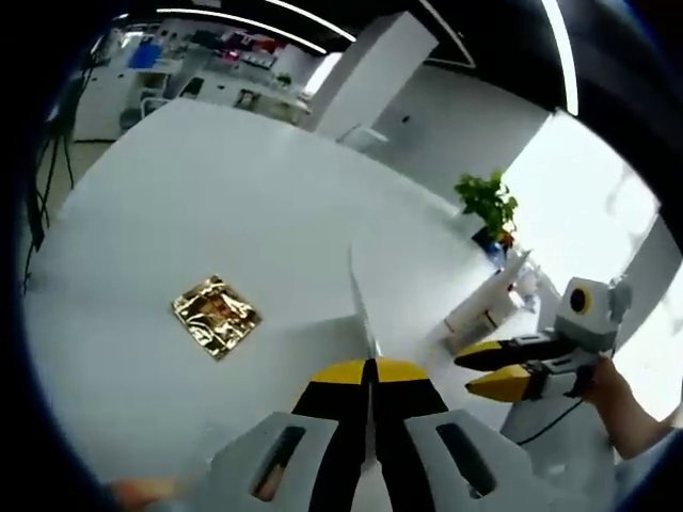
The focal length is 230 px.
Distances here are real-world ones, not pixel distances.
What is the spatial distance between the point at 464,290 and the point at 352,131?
949 mm

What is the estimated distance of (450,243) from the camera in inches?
29.74

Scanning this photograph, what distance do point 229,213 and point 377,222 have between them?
322mm

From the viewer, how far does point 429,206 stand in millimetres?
1043

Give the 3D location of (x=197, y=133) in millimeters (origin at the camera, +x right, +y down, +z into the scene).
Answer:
(-376, -290, 346)

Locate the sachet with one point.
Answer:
[359,299]

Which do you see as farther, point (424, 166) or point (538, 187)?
point (424, 166)

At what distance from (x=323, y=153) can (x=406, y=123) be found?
2.780 metres

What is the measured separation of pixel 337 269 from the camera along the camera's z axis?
300 mm

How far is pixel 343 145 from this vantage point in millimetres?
1028

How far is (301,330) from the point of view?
0.660 ft

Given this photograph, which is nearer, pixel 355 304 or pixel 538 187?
pixel 355 304

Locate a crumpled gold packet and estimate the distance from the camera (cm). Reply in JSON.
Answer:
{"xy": [216, 317], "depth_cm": 15.6}

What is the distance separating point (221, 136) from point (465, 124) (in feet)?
9.658

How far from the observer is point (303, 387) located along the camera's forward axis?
160mm

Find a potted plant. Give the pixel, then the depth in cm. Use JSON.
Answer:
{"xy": [487, 208], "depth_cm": 91.4}

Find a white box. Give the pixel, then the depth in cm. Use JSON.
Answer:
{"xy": [482, 307], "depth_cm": 25.7}

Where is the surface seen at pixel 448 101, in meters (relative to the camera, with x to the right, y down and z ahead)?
(1.183, -2.226, 2.404)

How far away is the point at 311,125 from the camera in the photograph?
232.8 centimetres

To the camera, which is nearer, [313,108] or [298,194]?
[298,194]

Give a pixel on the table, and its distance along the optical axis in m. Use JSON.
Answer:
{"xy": [212, 193], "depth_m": 0.256}

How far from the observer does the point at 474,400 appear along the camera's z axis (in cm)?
24.7
